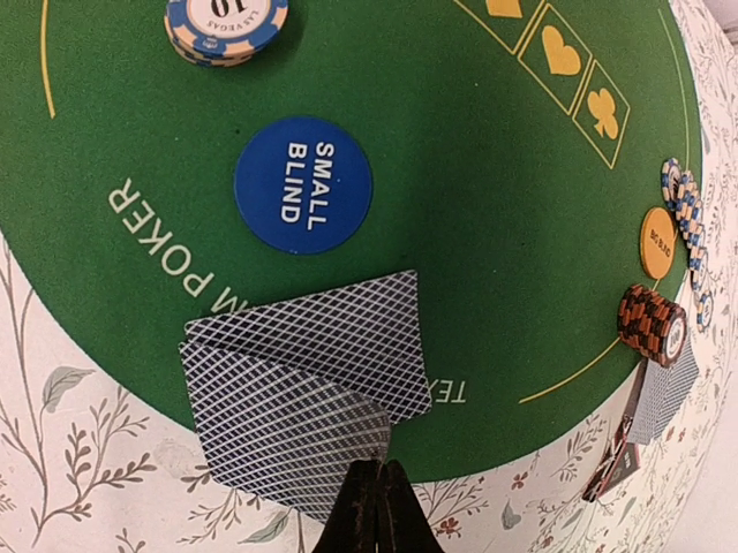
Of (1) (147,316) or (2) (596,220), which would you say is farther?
(2) (596,220)

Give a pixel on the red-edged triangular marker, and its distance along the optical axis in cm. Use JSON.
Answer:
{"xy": [611, 460], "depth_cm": 22.0}

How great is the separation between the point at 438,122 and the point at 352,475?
132 millimetres

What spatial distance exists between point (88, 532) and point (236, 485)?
77 mm

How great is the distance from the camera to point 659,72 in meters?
0.217

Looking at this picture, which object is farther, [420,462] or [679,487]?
[679,487]

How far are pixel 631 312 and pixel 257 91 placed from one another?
23.0 centimetres

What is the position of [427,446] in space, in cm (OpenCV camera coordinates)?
(2.5, 7.7, 16.5)

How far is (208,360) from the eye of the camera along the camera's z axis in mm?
122

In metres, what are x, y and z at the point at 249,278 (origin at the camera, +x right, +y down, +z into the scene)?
(-0.041, 0.001, 0.130)

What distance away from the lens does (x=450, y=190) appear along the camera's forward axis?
0.155m

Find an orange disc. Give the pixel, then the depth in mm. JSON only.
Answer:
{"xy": [660, 242], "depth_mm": 217}

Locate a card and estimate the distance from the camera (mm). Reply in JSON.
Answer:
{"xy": [277, 433], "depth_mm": 125}

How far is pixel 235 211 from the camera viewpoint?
0.415ft

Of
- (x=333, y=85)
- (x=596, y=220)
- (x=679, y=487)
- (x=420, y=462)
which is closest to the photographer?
(x=333, y=85)

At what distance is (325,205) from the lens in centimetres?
13.4

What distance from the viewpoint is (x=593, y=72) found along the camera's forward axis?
0.609 ft

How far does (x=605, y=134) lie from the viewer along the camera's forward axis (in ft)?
0.629

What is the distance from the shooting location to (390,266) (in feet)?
0.489

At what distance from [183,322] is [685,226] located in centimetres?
31.5
